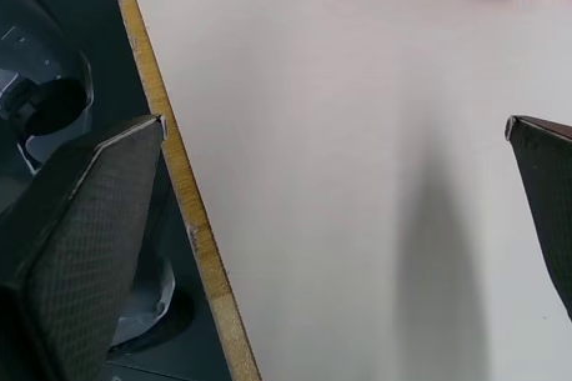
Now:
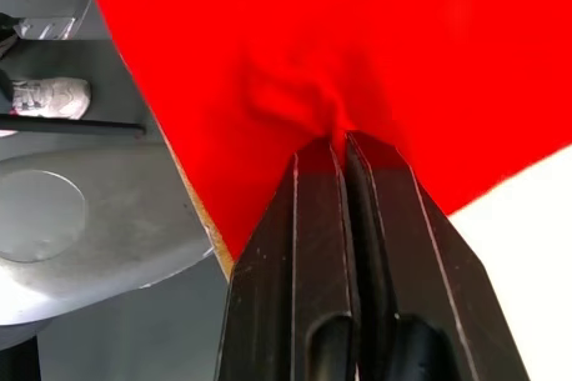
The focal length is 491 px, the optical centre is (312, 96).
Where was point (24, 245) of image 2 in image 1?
out of view
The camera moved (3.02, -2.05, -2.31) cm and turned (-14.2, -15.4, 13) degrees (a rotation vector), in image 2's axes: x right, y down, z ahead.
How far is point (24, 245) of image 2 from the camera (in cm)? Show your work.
Match in image 1: out of view, so can't triangulate
Estimated depth ~ 24.2 cm
